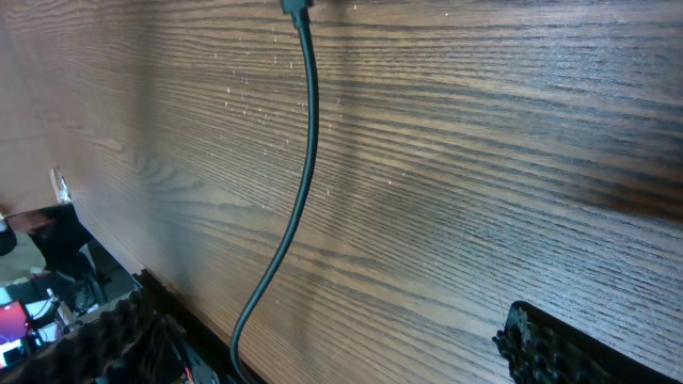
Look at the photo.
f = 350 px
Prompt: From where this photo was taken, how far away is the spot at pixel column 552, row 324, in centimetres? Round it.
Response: 8 centimetres

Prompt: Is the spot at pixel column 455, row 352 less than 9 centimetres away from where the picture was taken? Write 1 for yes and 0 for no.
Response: 0

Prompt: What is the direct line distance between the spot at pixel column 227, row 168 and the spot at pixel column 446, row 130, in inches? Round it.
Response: 7 inches

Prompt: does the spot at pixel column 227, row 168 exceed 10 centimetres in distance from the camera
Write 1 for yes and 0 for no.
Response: 1

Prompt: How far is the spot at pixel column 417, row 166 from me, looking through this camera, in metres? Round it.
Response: 0.15 metres

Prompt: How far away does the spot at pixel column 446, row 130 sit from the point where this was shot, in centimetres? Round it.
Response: 13 centimetres

